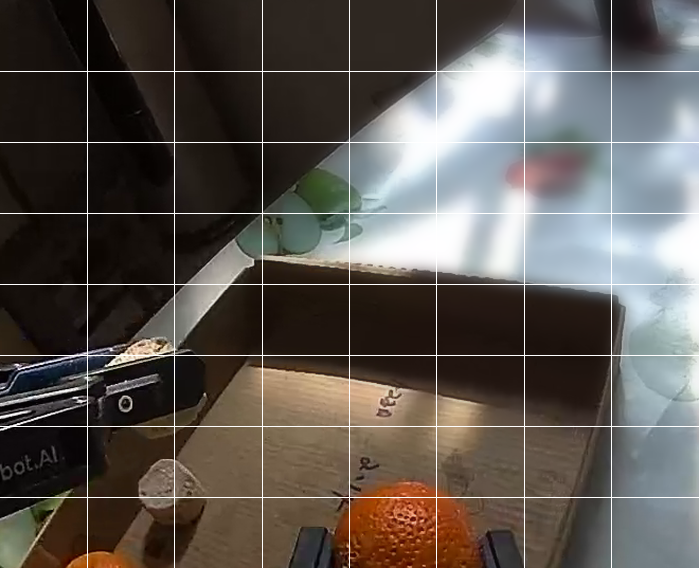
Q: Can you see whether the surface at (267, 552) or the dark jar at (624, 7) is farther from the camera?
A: the dark jar at (624, 7)
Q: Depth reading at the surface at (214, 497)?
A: 11.2 in
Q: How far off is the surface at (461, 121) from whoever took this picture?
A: 20.0 in
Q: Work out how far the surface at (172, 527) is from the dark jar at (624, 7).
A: 22.2 in
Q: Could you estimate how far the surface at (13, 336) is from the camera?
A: 62.6 in
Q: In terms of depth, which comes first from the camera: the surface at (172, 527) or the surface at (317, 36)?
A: the surface at (172, 527)
